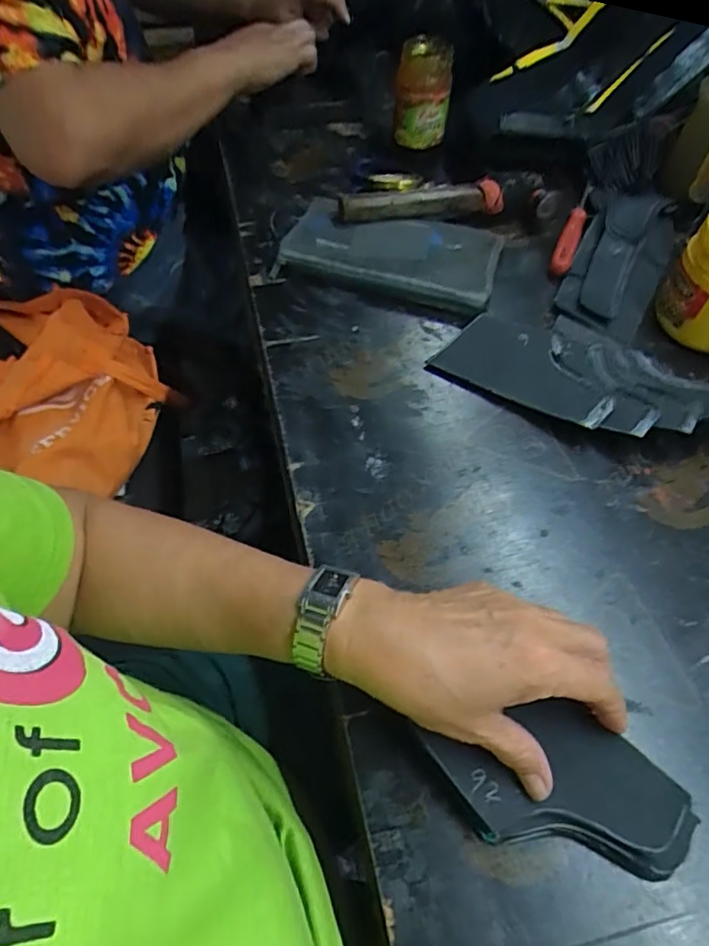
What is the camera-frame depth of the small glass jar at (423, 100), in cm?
60.5
